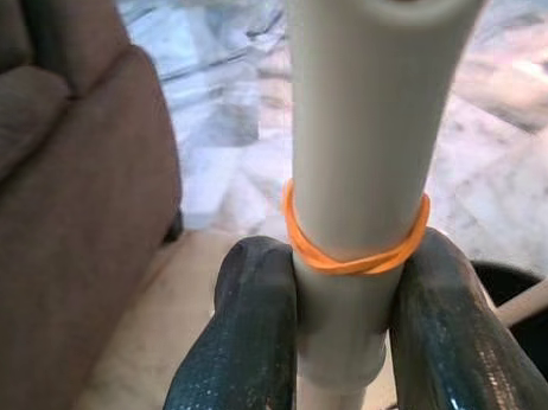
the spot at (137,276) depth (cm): 93.4
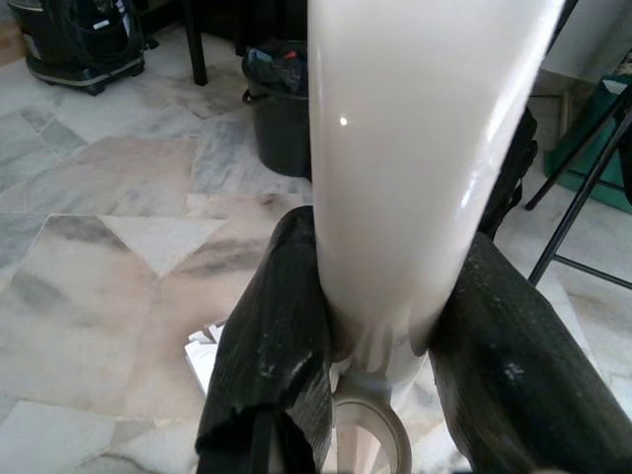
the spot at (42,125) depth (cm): 115.8
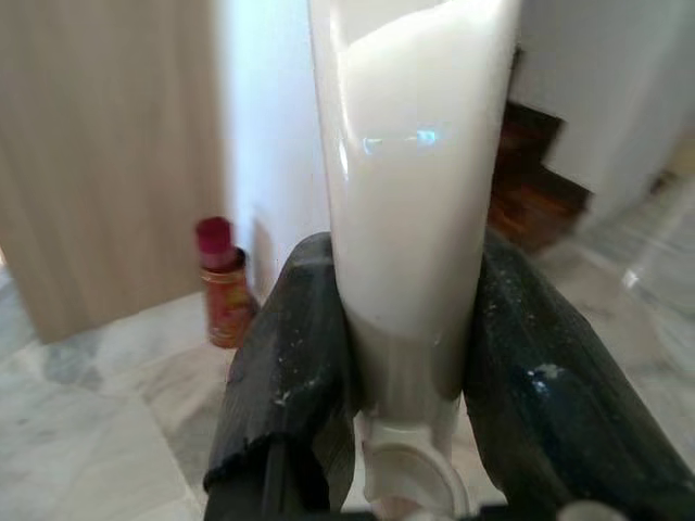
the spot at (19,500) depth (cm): 77.2
